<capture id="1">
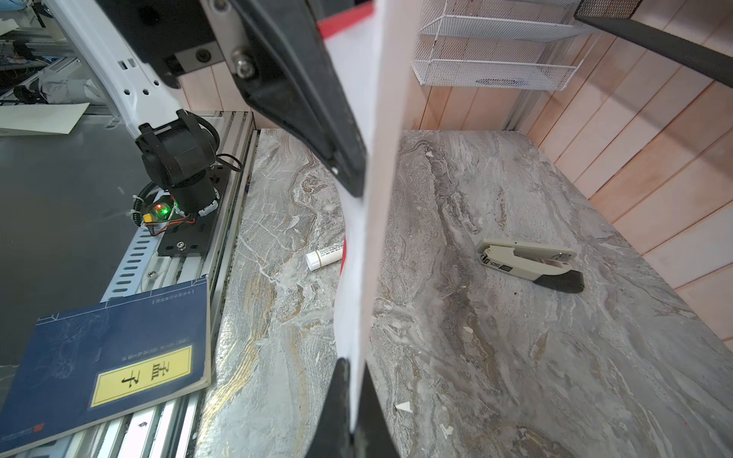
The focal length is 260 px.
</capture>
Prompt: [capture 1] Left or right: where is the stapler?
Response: right

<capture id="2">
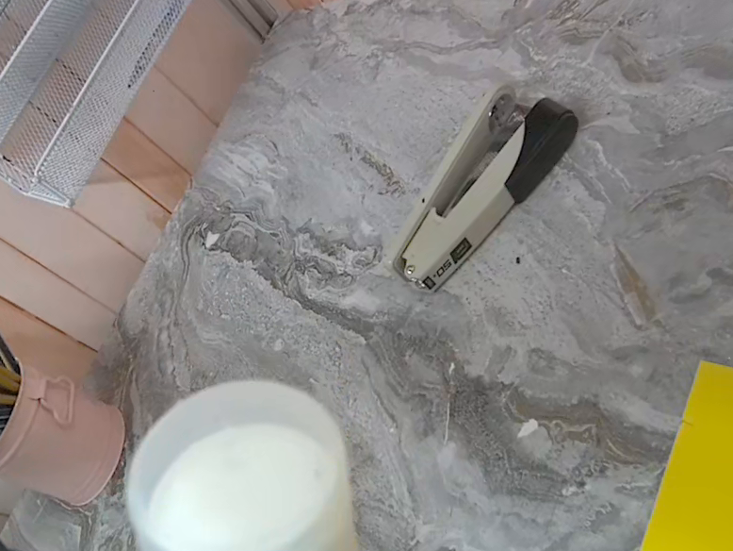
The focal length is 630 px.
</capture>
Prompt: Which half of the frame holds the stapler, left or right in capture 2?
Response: right

